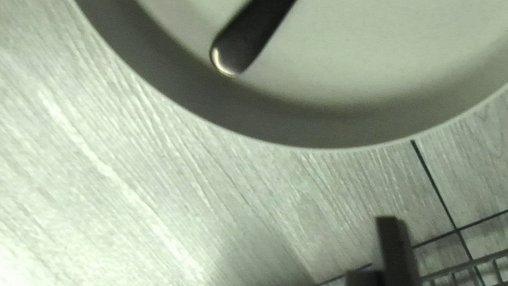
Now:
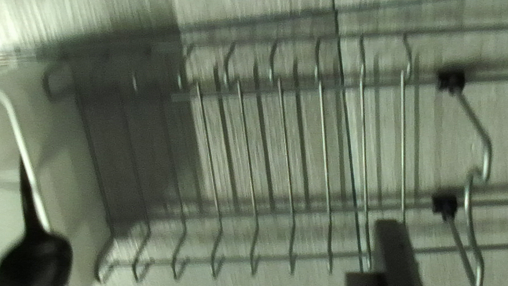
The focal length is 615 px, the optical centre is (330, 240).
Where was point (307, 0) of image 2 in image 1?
[428, 232]
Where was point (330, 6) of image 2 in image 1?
[453, 229]
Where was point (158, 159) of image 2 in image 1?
out of view
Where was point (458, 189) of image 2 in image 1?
out of view
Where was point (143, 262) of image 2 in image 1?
out of view
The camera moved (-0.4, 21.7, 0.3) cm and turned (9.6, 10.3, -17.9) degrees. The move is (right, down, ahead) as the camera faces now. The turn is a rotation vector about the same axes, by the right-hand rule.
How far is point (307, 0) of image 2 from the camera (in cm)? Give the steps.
Same point in image 1: (428, 232)
Lens distortion: small
Corrected for the turn = (428, 232) rotated by (-9.6, -10.3, 17.9) degrees = (300, 347)
Disparity in y = 347 - 0 = 347 px
Pixels from centre = 347 - 240 = 107 px
Depth = (focal length · move down - pixels from centre · move ahead) / disparity = (615 · 21.7 - 107 · 0.3) / 347 = (13345.5 - 32.1) / 347 = 13313.4 / 347 = 38.4 cm
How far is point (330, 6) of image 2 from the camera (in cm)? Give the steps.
Same point in image 1: (453, 229)
Lens distortion: small
Corrected for the turn = (453, 229) rotated by (-9.6, -10.3, 17.9) degrees = (325, 352)
Disparity in y = 352 - 6 = 346 px
Pixels from centre = 352 - 240 = 112 px
Depth = (focal length · move down - pixels from centre · move ahead) / disparity = (615 · 21.7 - 112 · 0.3) / 346 = (13345.5 - 33.6) / 346 = 13311.9 / 346 = 38.5 cm
